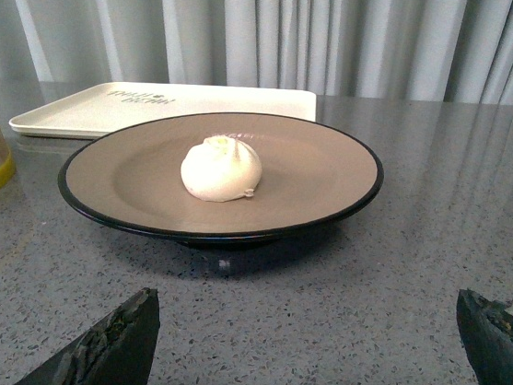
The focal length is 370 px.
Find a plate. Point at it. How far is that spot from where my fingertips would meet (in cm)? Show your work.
Where the fingertips would meet: pixel (299, 299), depth ≈ 10.0 cm
Plate: pixel (321, 175), depth ≈ 28.7 cm
Forward = object depth - fingertip depth = 28.7 - 10.0 = 18.7 cm
Right of the fingertips ≈ 3.2 cm
Down from the fingertips ≈ -5.5 cm
Distance = √(forward² + right² + down²) = √(18.7² + 3.2² + (-5.5)²) = 19.8 cm
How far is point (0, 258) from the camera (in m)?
0.238
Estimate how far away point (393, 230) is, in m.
0.277
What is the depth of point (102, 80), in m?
0.752
